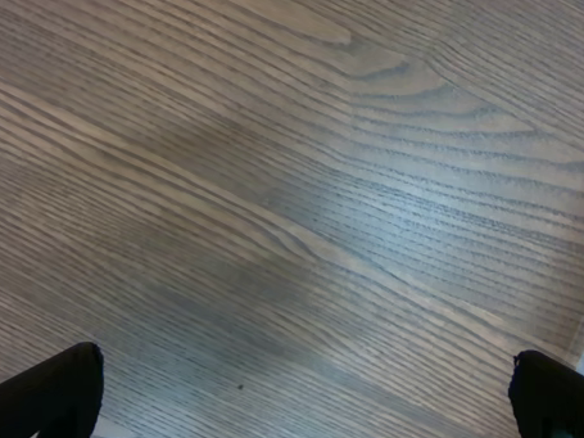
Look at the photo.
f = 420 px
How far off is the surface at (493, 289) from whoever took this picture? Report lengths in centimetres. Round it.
around 26cm

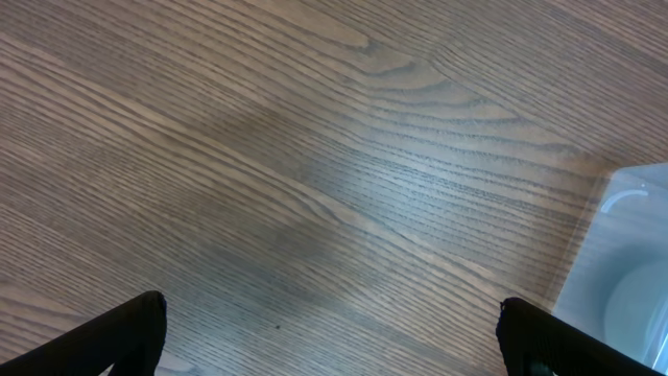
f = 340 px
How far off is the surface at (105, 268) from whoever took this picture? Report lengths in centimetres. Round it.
around 25cm

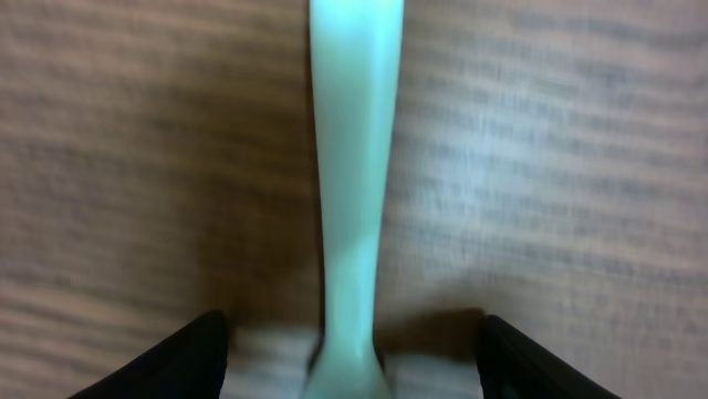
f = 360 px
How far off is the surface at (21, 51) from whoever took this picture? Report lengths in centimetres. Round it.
around 9cm

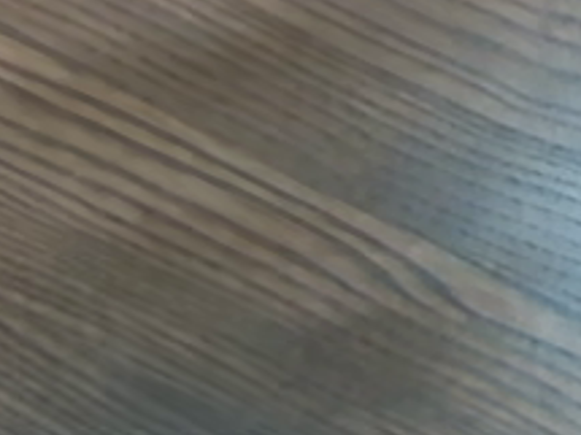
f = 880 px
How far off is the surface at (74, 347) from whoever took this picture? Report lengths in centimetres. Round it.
around 27cm

